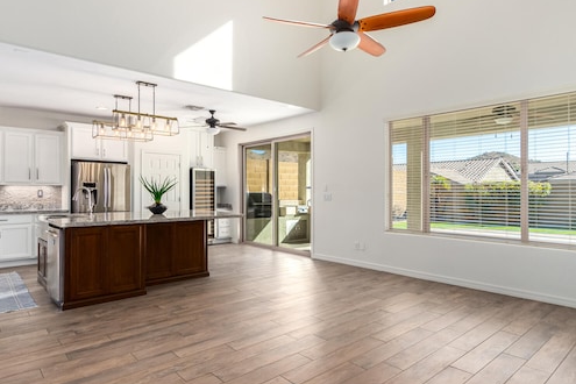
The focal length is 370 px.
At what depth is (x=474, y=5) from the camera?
179 inches

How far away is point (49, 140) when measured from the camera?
6.16 meters

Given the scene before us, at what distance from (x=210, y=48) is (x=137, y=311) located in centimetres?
329

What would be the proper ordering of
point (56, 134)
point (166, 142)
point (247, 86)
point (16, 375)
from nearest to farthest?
point (16, 375) → point (247, 86) → point (56, 134) → point (166, 142)

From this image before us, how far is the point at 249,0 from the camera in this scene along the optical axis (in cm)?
521

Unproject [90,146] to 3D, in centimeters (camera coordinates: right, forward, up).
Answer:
(-346, 636, 81)

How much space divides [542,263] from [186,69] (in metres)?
4.65

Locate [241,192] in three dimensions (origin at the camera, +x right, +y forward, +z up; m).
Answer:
(-1.07, 8.37, 0.00)

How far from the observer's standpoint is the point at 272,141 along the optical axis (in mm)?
7623

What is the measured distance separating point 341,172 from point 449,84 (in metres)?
2.11

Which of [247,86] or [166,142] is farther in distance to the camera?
[166,142]

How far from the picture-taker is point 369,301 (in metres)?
4.08

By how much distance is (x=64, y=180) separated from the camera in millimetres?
6225

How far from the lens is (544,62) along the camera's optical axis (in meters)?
4.04

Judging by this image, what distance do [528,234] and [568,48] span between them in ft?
6.68

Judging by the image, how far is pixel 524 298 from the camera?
4.21 m

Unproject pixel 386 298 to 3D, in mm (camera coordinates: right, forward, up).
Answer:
(1103, 4216, -1187)

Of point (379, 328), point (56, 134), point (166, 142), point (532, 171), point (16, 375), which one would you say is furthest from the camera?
point (166, 142)

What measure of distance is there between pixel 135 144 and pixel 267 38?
3.26 m

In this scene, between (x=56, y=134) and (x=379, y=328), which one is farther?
(x=56, y=134)

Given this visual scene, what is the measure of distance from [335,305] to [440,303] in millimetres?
1138

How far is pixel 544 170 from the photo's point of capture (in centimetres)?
417

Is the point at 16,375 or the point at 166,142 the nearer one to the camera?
the point at 16,375
